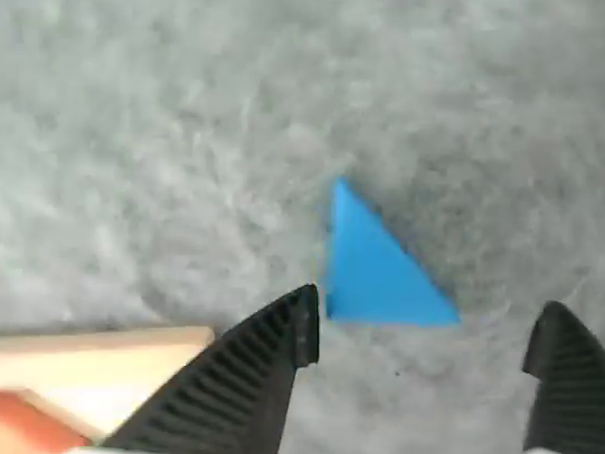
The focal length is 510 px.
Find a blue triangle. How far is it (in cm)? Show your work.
Location: (374, 270)
Opposite edges: (327, 311), (401, 248)
Size in pixels = sqrt((401 - 327)^2 + (311 - 248)^2) = 97 px
True size ≈ 2.6 cm
Distance = focal length * true size / size in pixels = 510 * 2.6 / 97 = 13.7 cm
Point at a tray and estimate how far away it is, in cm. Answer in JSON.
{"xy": [111, 349], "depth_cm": 13.6}
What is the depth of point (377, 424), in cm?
15.9
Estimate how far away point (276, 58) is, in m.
0.121
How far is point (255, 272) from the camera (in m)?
0.137
